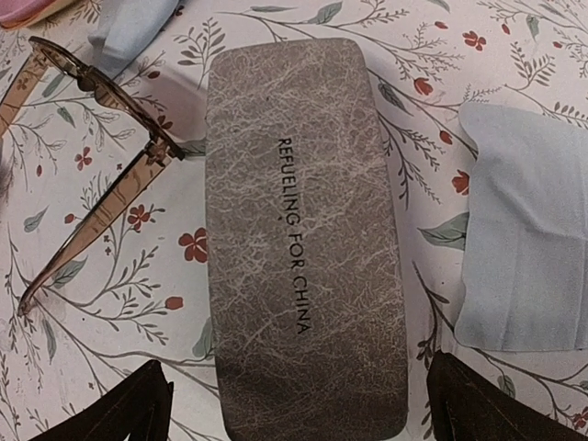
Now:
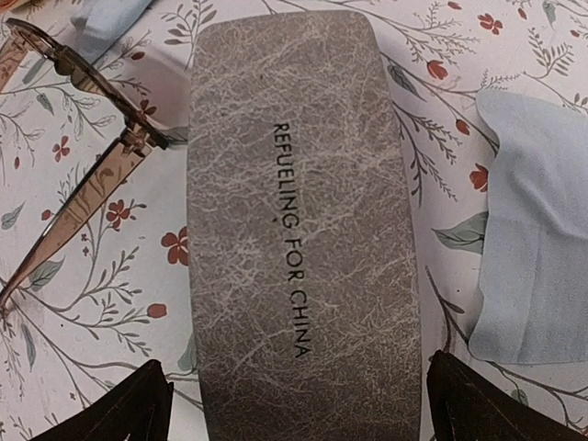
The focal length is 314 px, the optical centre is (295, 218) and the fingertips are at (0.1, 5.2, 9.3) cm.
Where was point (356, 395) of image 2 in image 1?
[350, 367]
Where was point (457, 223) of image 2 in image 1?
[441, 223]
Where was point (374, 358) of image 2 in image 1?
[364, 334]
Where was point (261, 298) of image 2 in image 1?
[268, 283]
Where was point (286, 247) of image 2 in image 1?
[289, 241]
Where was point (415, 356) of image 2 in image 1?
[400, 333]
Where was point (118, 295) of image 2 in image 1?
[138, 290]
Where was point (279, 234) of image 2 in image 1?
[284, 230]
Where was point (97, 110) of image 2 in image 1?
[117, 124]
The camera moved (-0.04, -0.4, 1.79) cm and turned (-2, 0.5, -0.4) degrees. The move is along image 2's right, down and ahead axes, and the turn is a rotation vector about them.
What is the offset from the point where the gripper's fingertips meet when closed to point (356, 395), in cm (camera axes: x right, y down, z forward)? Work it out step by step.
Same point in image 1: (350, 367)
Lens distortion: too large to triangulate
Depth ≈ 7.6 cm
Right of the camera ≈ 1.7 cm
Down from the camera ≈ 4.9 cm
Offset = (right, down, depth) - fingertips = (1.7, 4.9, 7.6) - (0.1, 5.2, 9.3) = (1.6, -0.3, -1.7) cm
Between the fingers? maybe
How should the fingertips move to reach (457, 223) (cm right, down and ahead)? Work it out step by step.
Same point in image 1: (441, 223)
Lens distortion: too large to triangulate
Depth ≈ 11.6 cm
Right of the camera ≈ 6.6 cm
Down from the camera ≈ 0.2 cm
Offset = (right, down, depth) - fingertips = (6.6, 0.2, 11.6) - (0.1, 5.2, 9.3) = (6.5, -5.0, 2.3) cm
Between the fingers? no
